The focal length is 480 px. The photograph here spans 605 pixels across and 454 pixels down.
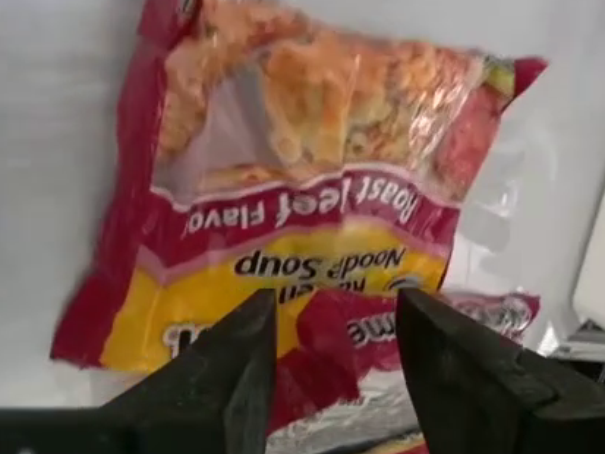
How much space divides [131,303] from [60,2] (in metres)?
0.069

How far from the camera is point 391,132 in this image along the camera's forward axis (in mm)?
130

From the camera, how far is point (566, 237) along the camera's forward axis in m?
0.336

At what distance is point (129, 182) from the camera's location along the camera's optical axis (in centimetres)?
10.8

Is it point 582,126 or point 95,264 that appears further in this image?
point 582,126

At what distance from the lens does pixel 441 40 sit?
0.572 feet

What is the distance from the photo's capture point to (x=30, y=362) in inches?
5.01

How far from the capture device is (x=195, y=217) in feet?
0.358

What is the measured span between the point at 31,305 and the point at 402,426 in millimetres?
132

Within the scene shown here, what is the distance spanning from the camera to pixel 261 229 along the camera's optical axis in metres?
0.119

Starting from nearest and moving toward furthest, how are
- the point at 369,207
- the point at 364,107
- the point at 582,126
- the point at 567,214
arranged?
the point at 364,107
the point at 369,207
the point at 582,126
the point at 567,214

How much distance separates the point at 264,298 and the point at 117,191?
0.151 ft

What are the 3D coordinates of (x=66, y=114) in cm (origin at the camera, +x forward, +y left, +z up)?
(10.8, 5.5, 2.6)

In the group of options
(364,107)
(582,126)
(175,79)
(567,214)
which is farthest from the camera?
(567,214)

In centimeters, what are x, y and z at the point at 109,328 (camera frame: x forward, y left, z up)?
(12.0, 5.0, -2.6)

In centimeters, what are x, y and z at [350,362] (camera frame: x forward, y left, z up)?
(11.0, -1.1, -3.1)

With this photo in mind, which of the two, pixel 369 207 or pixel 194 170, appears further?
pixel 369 207

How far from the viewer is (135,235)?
0.360 ft

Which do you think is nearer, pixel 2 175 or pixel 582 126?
pixel 2 175

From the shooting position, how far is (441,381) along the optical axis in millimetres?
80

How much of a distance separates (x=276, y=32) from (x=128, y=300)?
7.2cm

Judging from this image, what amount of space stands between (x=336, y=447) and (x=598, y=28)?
0.237 metres

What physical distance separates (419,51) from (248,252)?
69mm
